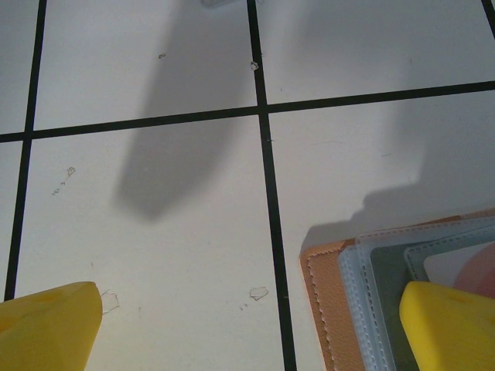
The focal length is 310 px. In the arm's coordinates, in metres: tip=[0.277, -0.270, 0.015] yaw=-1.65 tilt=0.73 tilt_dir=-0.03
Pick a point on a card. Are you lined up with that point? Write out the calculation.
Card: pixel (466, 270)
Going straight down, the gripper lands at: (251, 295)
Error right in the image: about 0.067 m
Error up in the image: about 0.008 m
Image right, in the arm's axes = (cos(yaw), sin(yaw)) = (cos(-1.65), sin(-1.65)) = (-0.079, -0.997)
Image up, in the arm's axes = (-sin(yaw), cos(yaw)) = (0.997, -0.079)
Move = error right * image right + error up * image up = 0.067 * (-0.079, -0.997) + 0.008 * (0.997, -0.079) = (0.003, -0.067) m
New position = tip + move = (0.277, -0.270) + (0.003, -0.067) = (0.280, -0.337) m
Distance to move = sqrt(0.003^2 + (-0.067)^2) = 0.067 m
Lined up (within 0.02 m)? 0.067 >= 0.02, so no
